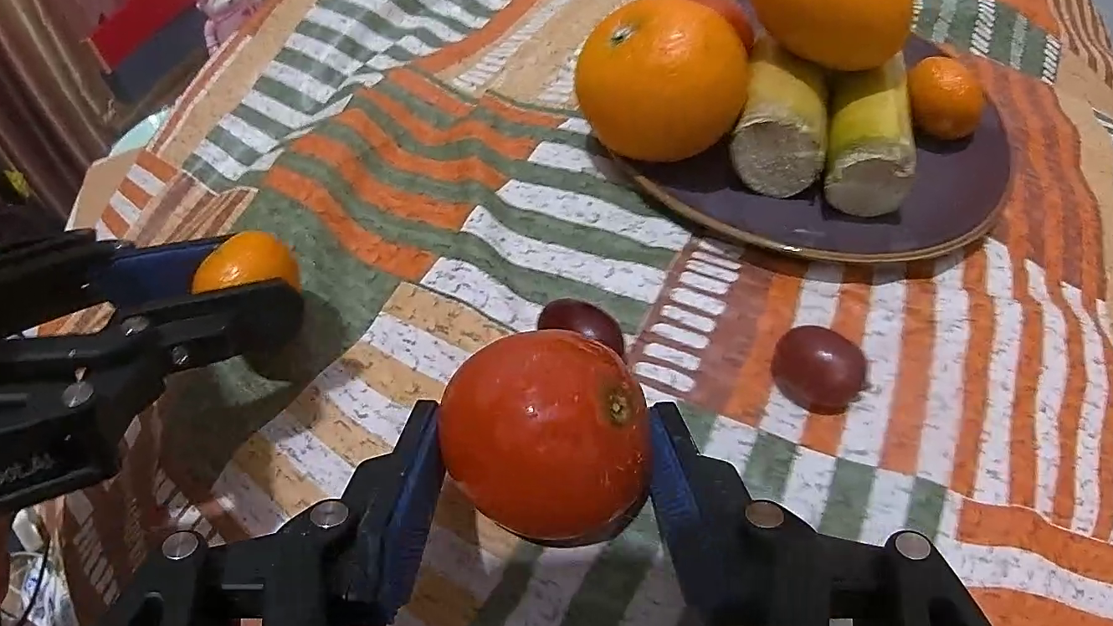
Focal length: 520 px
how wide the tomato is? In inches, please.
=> Looks like 1.7 in.
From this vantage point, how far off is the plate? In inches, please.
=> Looks like 5.8 in.
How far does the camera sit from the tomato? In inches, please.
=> I'd say 3.6 in.
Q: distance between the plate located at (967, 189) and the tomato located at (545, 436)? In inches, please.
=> Around 7.3 in, point to point.
